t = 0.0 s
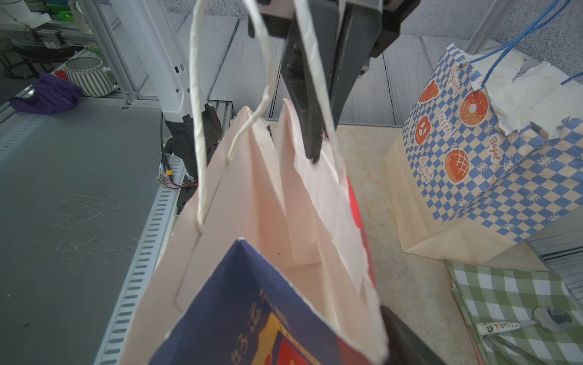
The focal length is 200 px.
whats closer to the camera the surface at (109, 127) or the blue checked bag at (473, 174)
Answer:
The blue checked bag at (473, 174)
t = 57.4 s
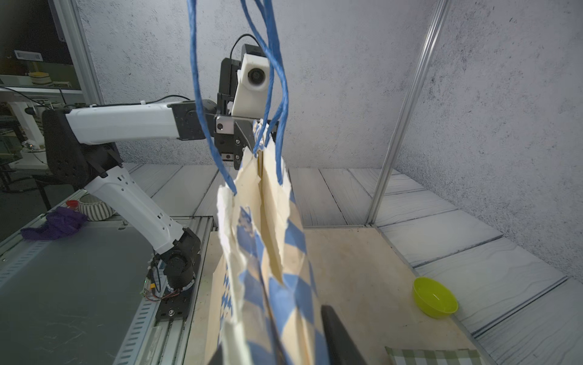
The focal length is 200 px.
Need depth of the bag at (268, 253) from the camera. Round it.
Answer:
10 centimetres
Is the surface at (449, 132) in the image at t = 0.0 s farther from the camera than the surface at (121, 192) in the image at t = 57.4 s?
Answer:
No
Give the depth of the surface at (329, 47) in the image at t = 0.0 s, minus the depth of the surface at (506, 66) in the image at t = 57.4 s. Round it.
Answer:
-37 centimetres
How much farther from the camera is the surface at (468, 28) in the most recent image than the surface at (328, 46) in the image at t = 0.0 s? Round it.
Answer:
44 centimetres
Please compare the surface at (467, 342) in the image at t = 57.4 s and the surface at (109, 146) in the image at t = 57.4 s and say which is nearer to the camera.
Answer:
The surface at (109, 146) in the image at t = 57.4 s
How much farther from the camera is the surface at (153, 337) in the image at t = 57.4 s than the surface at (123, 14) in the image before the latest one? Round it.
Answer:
18 centimetres
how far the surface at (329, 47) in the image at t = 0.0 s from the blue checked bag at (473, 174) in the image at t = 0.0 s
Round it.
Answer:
28 centimetres
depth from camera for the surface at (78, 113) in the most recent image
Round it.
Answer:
33 centimetres
